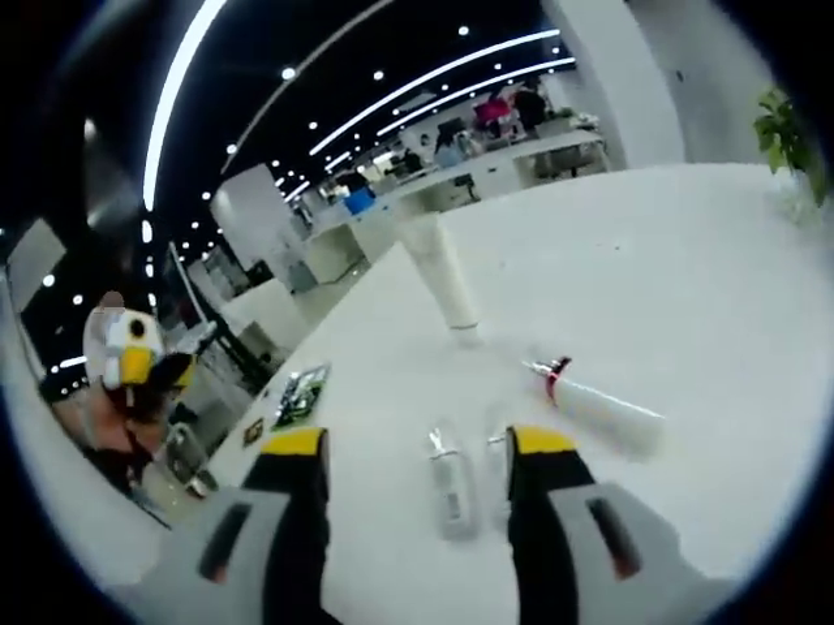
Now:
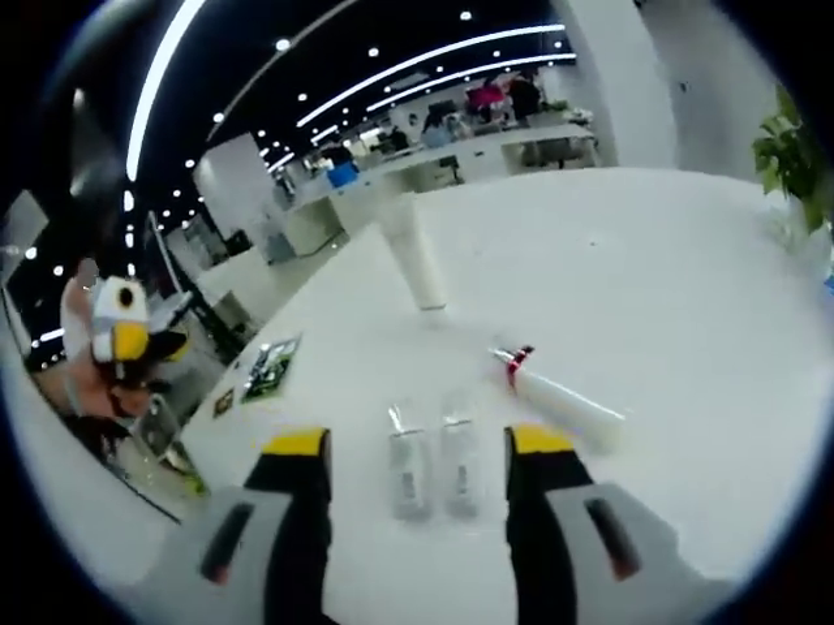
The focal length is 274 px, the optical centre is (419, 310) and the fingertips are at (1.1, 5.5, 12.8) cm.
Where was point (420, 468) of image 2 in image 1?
[464, 488]
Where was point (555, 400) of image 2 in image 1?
[596, 408]
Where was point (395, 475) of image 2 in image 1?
[440, 496]
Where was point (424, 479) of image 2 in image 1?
[469, 499]
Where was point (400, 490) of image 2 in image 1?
[446, 510]
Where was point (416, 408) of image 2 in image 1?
[455, 428]
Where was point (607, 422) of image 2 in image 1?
[649, 426]
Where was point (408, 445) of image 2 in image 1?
[451, 467]
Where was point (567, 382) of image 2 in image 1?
[606, 388]
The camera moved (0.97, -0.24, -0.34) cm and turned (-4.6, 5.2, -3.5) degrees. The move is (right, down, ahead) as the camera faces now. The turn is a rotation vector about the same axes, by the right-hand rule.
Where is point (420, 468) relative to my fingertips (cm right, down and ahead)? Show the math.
Match in image 1: (464, 488)
Lens distortion: too large to triangulate
Depth: about 20.9 cm
Right of the camera: about 0.1 cm
Down from the camera: about 13.7 cm
Offset = (right, down, depth) - fingertips = (0.1, 13.7, 20.9) - (1.1, 5.5, 12.8) = (-1.0, 8.2, 8.1) cm
Between the fingers? no
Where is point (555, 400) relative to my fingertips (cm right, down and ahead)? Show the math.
Match in image 1: (596, 408)
Lens distortion: too large to triangulate
Depth: about 21.8 cm
Right of the camera: about 12.4 cm
Down from the camera: about 8.2 cm
Offset = (right, down, depth) - fingertips = (12.4, 8.2, 21.8) - (1.1, 5.5, 12.8) = (11.3, 2.7, 9.0) cm
Between the fingers? no
